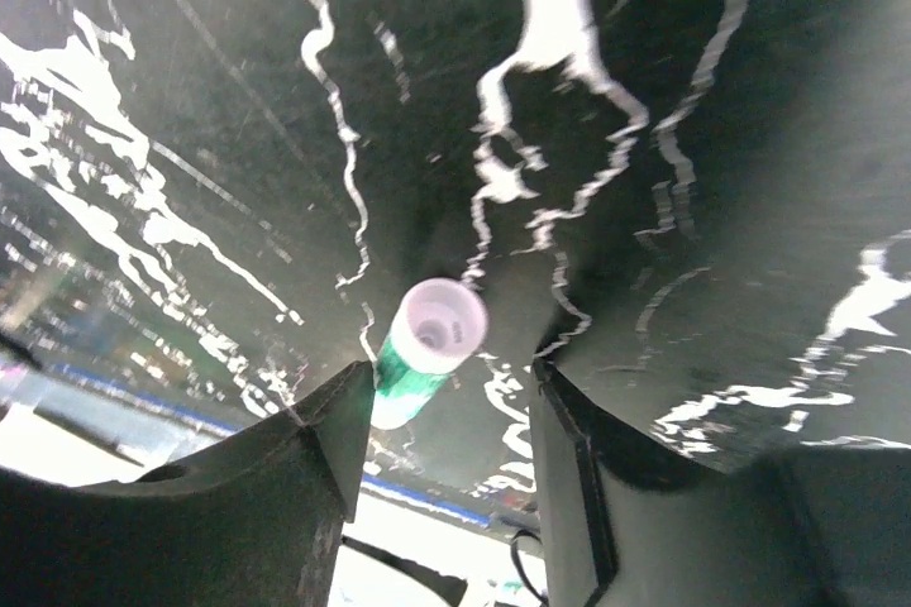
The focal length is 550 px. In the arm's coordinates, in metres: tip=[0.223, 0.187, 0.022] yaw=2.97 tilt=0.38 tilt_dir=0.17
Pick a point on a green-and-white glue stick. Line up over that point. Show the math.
Green-and-white glue stick: pixel (437, 334)
Spot straight below the gripper: (447, 373)
Error right in the image ≈ -0.002 m
Error up in the image ≈ 0.021 m
Image right, in the arm's axes = (cos(yaw), sin(yaw)) = (cos(2.97), sin(2.97)) = (-0.985, 0.171)
Image up, in the arm's axes = (-sin(yaw), cos(yaw)) = (-0.171, -0.985)
Move = error right * image right + error up * image up = -0.002 * (-0.985, 0.171) + 0.021 * (-0.171, -0.985) = (-0.002, -0.021) m
Goal = tip + move = (0.223, 0.187) + (-0.002, -0.021) = (0.221, 0.166) m
Distance to move = sqrt((-0.002)^2 + (-0.021)^2) = 0.021 m
Lined up before the move (within 0.02 m)? 0.021 >= 0.02, so no
